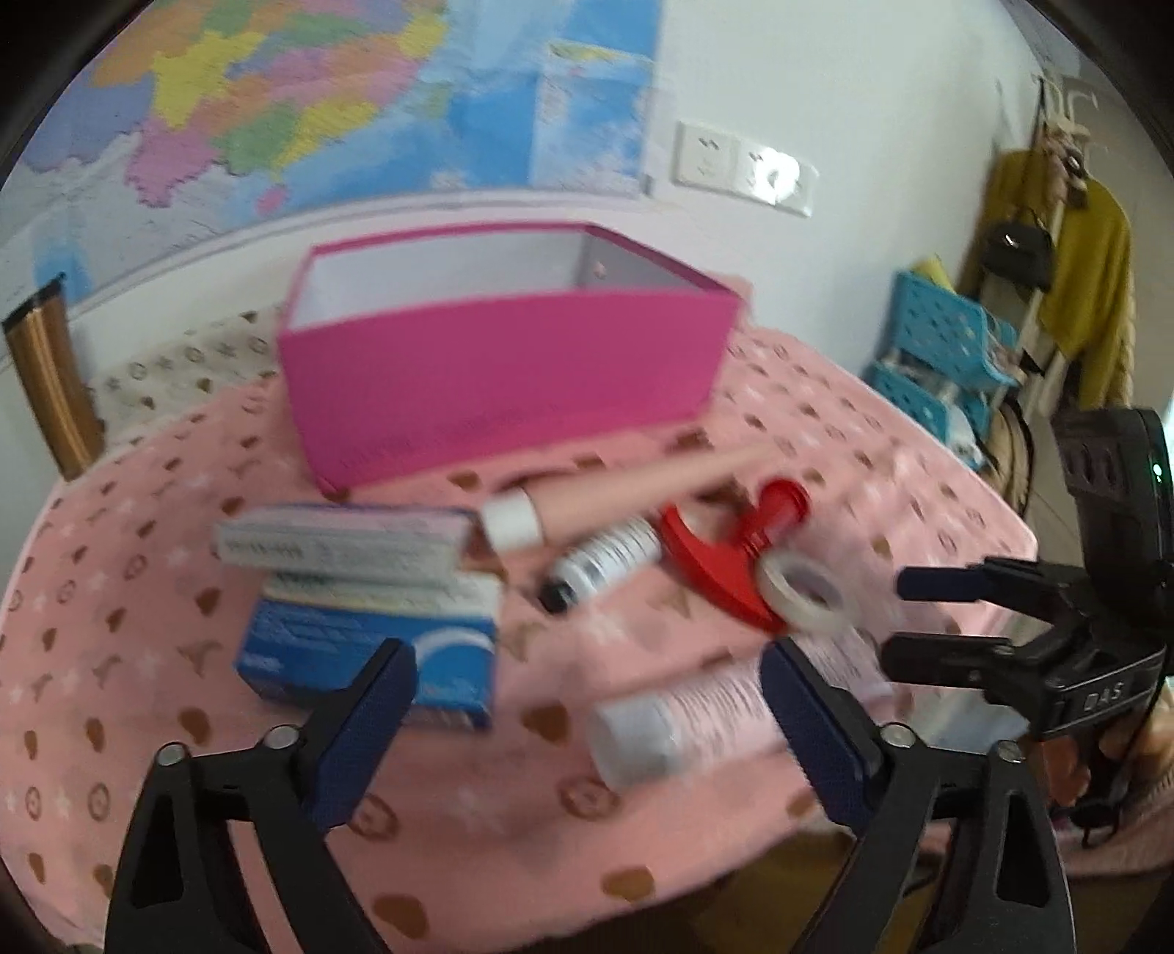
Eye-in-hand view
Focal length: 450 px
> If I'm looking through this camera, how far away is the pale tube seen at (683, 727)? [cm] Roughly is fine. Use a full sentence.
The camera is separated from the pale tube seen at (683, 727) by 13 cm.
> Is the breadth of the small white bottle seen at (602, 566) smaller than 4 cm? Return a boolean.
true
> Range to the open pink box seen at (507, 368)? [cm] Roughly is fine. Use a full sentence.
The open pink box seen at (507, 368) has a depth from the camera of 23 cm.
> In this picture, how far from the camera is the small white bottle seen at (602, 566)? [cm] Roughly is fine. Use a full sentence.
From the lens, the small white bottle seen at (602, 566) is about 19 cm away.
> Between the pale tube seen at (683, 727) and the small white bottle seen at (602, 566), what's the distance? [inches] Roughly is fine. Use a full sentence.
The real-world distance between the pale tube seen at (683, 727) and the small white bottle seen at (602, 566) is approximately 3 in.
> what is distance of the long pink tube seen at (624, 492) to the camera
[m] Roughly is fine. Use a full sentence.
The long pink tube seen at (624, 492) has a depth from the camera of 0.21 m.
